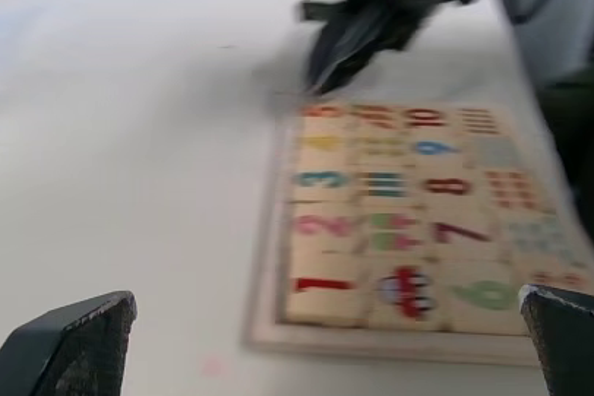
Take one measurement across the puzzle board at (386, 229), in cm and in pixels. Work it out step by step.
Physical size ≈ 12.9 cm
Opposite edges: (270, 222), (587, 242)
Size in pixels = √((587 − 270)² + (242 − 222)²) = 318 px
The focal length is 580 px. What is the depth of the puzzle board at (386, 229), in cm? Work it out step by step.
Distance from the camera = focal length × physical size ÷ size in pixels = 580 × 12.9 ÷ 318 = 23.5 cm
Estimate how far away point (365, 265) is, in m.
0.216
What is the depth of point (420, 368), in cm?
18.2
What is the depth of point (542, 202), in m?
0.250
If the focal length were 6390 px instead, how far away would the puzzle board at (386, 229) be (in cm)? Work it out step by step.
Distance from the camera = focal length × physical size ÷ size in pixels = 6390 × 12.9 ÷ 318 = 259.2 cm
